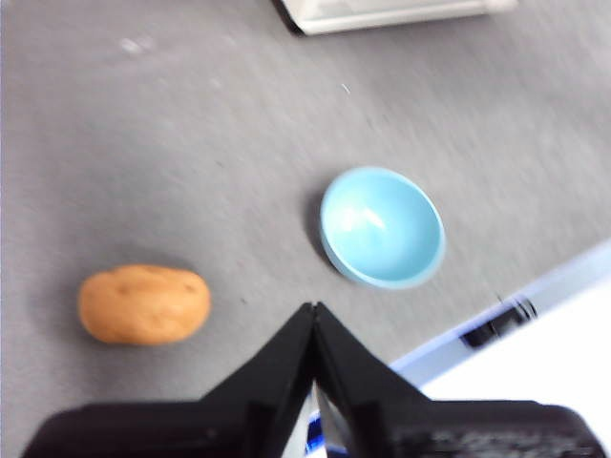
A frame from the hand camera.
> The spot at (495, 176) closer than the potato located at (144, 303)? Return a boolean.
False
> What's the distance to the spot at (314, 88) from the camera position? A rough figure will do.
20 inches
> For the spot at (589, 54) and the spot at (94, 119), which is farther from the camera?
The spot at (589, 54)
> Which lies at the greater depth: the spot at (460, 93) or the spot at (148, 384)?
The spot at (460, 93)
